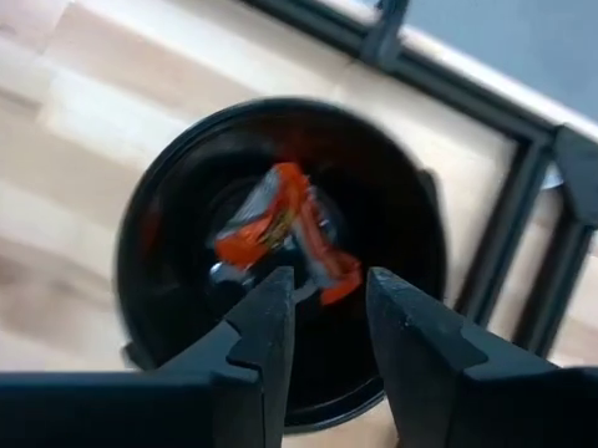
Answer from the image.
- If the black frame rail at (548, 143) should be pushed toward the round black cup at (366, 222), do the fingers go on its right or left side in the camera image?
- right
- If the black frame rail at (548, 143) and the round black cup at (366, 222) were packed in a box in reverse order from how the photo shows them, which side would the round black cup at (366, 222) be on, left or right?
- right
